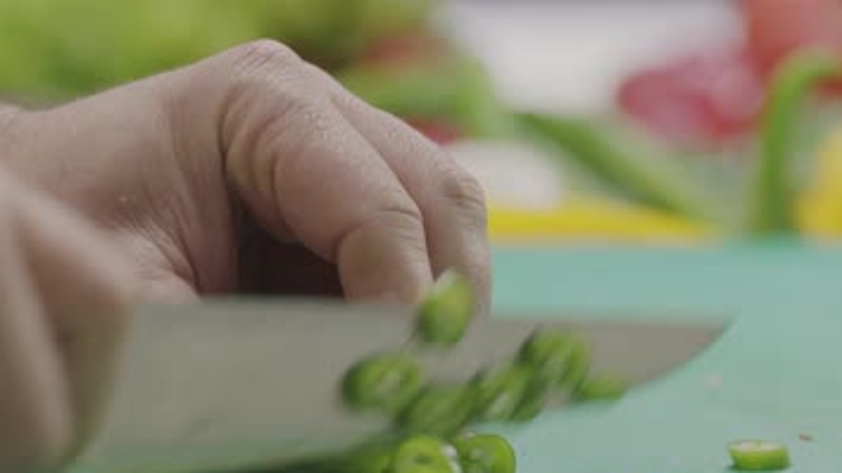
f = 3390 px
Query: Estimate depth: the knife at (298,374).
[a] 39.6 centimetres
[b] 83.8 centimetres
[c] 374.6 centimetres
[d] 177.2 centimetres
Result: [b]
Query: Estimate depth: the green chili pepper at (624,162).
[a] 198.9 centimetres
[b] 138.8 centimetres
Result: [b]
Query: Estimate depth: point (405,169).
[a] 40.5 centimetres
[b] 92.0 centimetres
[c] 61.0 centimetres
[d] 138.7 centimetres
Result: [b]
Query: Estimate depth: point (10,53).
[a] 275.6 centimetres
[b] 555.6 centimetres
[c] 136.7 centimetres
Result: [c]
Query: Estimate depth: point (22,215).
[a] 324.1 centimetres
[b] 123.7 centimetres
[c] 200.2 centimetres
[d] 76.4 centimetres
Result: [d]
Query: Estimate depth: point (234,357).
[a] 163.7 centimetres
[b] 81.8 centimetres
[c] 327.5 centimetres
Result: [b]
